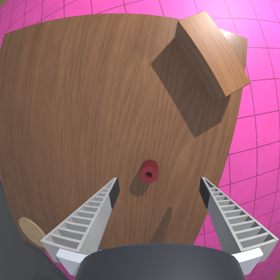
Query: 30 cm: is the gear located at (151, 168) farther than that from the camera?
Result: no
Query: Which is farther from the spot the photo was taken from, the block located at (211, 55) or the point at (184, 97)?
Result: The point at (184, 97), I'd say.
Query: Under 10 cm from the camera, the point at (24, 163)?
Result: no
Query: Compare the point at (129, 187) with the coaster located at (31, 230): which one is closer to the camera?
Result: The point at (129, 187) is nearer the lens.
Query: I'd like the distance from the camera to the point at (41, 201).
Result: The depth is 24.1 cm.
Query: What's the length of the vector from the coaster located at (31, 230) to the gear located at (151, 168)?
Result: About 34.2 cm, straight-line.
